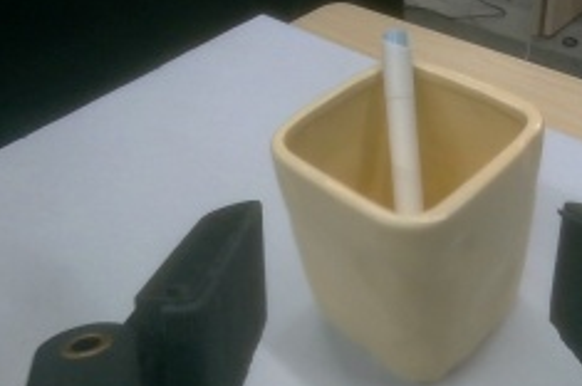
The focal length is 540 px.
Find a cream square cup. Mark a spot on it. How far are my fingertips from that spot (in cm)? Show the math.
Where the fingertips would meet: at (403, 234), depth ≈ 11.2 cm
Cream square cup: at (414, 275), depth ≈ 18.3 cm
Ahead = object depth − fingertip depth = 18.3 − 11.2 = 7.1 cm
Right of the fingertips ≈ 1.0 cm
Down from the fingertips ≈ 1.8 cm
Total distance = √(ahead² + right² + down²) = √(7.1² + 1.0² + 1.8²) = 7.4 cm
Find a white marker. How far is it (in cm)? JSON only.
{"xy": [399, 97], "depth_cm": 22.4}
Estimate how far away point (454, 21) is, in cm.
189.2
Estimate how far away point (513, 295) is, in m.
0.25
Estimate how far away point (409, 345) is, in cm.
21.5
